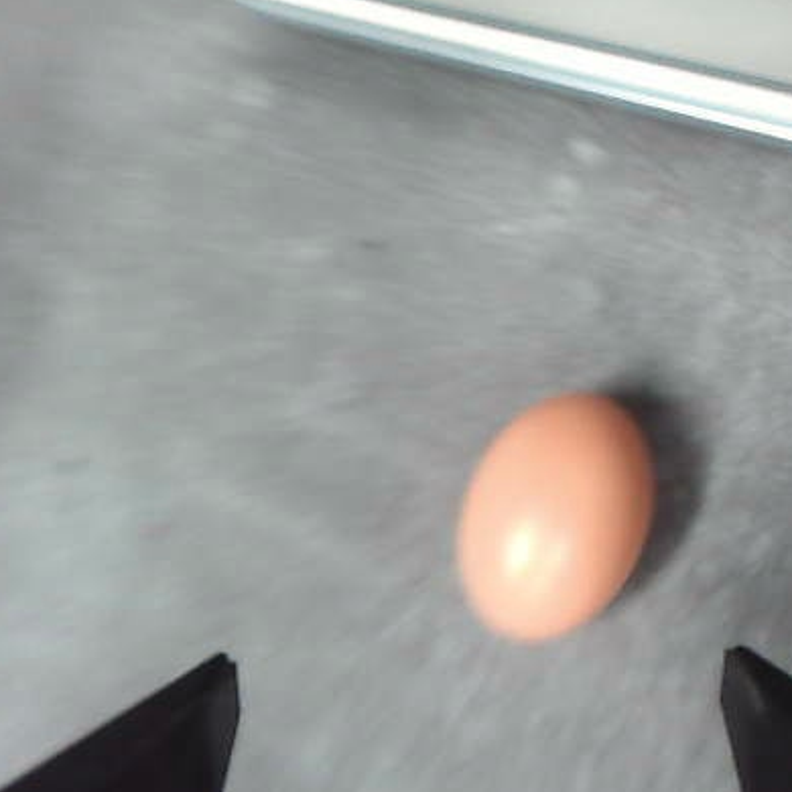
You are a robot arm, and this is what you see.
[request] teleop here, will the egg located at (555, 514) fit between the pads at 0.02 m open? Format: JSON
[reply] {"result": false}
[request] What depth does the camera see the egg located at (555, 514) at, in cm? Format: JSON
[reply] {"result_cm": 20.1}
